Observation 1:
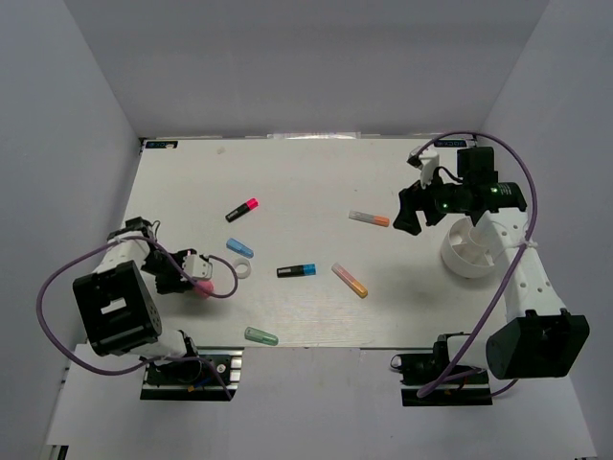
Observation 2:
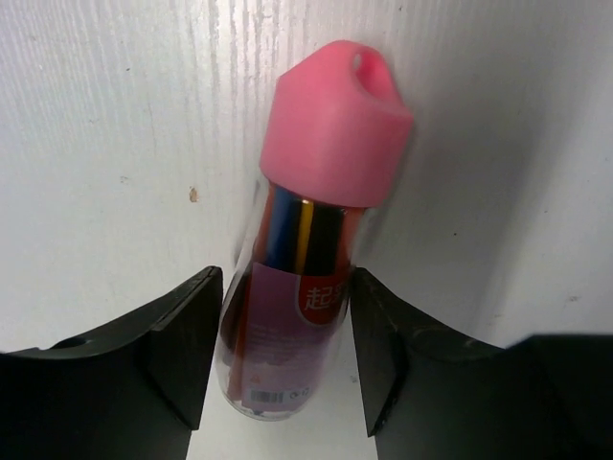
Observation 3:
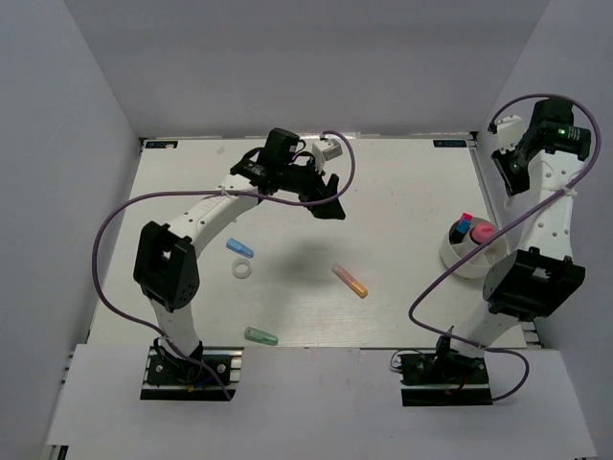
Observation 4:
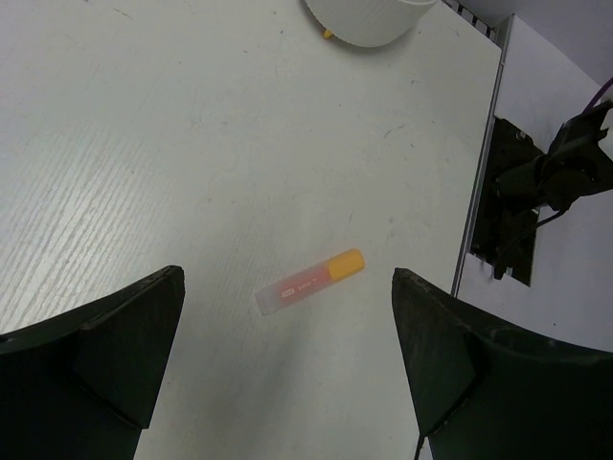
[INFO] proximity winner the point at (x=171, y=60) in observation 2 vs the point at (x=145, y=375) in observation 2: point at (x=145, y=375) in observation 2
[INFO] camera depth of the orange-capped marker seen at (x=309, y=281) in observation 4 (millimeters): 361
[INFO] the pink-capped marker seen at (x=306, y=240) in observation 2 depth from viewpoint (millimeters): 117
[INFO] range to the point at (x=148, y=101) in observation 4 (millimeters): 333
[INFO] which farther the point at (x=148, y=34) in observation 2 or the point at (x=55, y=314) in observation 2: point at (x=55, y=314) in observation 2
